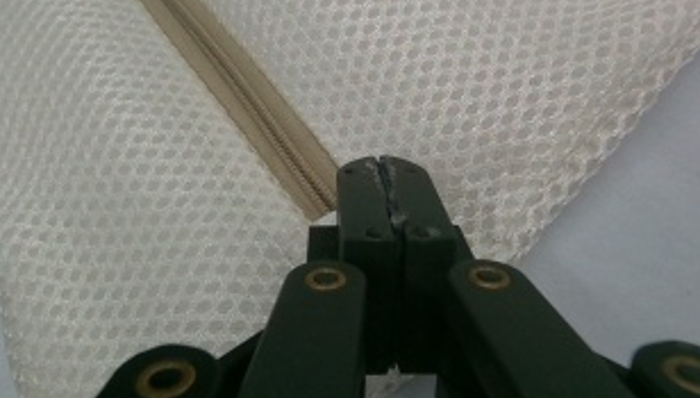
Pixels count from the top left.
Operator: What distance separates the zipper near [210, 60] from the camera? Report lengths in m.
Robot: From the viewpoint of this photo, the zipper near [210, 60] is 0.124 m away.
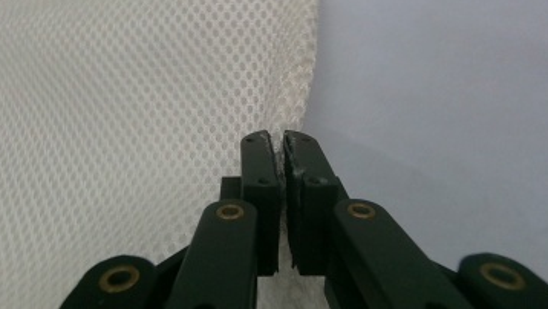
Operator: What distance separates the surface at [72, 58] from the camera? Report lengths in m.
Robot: From the viewpoint of this photo, the surface at [72, 58] is 0.151 m away.
